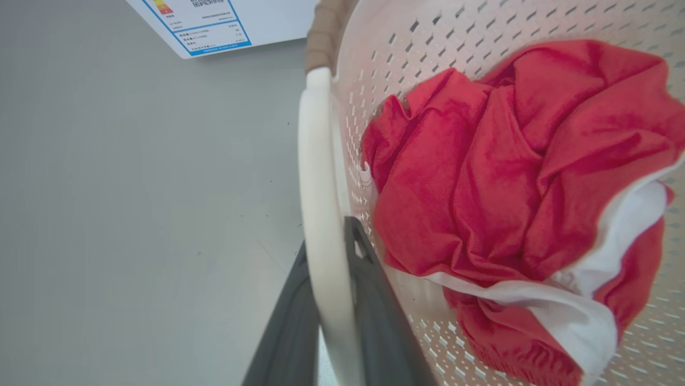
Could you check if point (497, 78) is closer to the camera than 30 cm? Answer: Yes
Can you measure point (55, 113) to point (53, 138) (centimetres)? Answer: 2.9
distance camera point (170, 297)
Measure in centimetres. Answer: 27.3
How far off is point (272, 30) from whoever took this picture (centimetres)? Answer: 26.4
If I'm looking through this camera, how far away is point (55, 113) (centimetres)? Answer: 29.5
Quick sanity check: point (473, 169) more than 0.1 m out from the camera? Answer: Yes
